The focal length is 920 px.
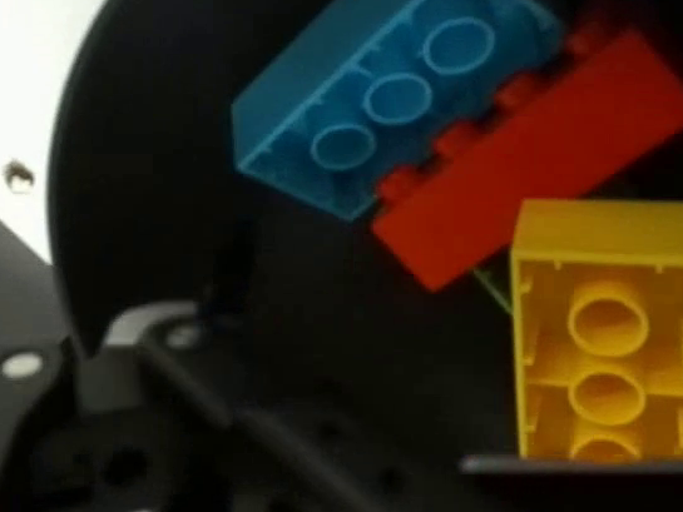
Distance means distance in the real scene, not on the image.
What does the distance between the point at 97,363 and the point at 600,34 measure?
95 mm

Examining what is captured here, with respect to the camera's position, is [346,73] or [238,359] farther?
[346,73]

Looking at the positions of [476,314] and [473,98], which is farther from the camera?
[476,314]

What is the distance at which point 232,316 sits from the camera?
5.09 inches

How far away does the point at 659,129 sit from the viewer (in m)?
0.153

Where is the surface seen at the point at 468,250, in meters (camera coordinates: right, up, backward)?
(0.024, 0.001, -0.177)

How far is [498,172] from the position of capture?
164mm

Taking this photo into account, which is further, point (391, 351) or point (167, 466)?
point (391, 351)

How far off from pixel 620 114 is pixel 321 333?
0.309ft

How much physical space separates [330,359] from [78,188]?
8.4 centimetres

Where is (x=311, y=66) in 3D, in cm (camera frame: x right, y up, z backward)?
(-0.5, 3.3, -16.0)

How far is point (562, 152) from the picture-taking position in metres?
0.159

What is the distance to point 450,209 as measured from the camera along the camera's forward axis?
17.1 centimetres

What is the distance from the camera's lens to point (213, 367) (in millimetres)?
110

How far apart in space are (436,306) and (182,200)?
0.235ft

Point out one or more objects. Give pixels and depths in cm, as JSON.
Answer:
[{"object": "yellow block", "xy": [612, 328], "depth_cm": 16.5}]

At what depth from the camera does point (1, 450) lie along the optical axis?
0.094 m

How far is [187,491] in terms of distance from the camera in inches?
4.56
